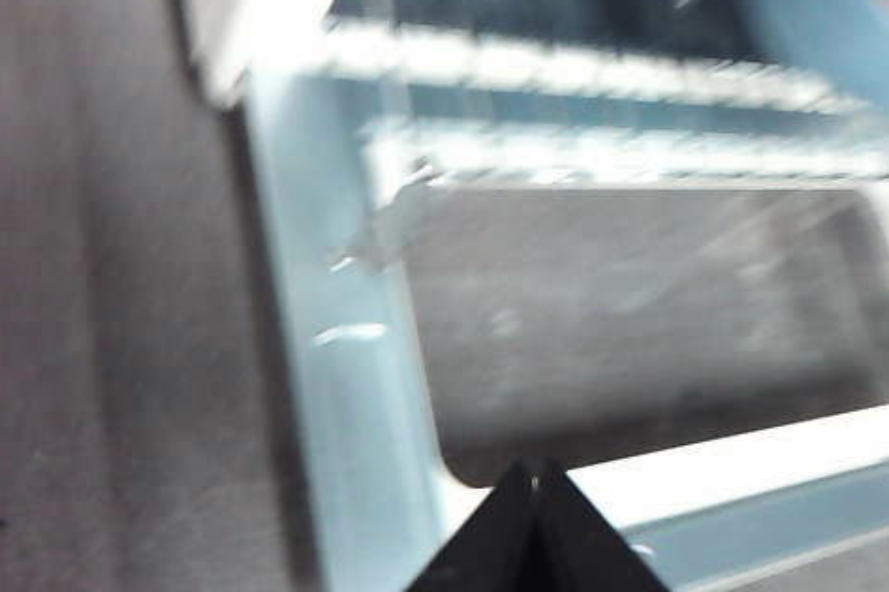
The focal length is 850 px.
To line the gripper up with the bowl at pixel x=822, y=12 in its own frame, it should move 0.088 m right and 0.055 m up.
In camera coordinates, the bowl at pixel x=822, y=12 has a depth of 0.268 m.
